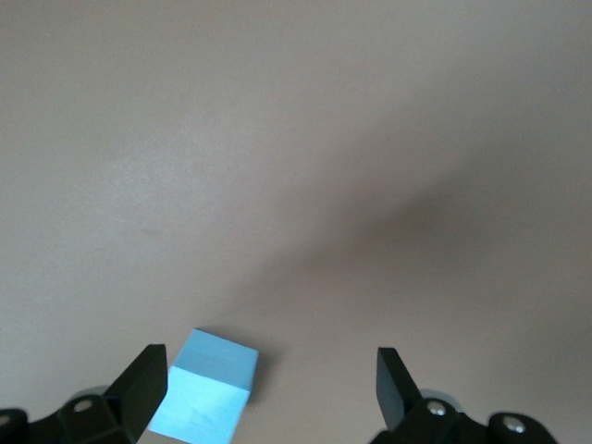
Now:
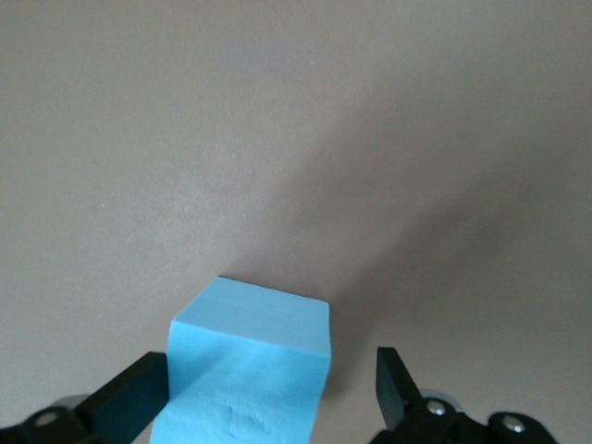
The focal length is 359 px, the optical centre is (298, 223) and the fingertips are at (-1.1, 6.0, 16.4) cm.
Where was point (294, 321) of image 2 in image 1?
[235, 365]
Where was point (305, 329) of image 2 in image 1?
[239, 371]
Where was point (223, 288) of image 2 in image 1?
[198, 338]
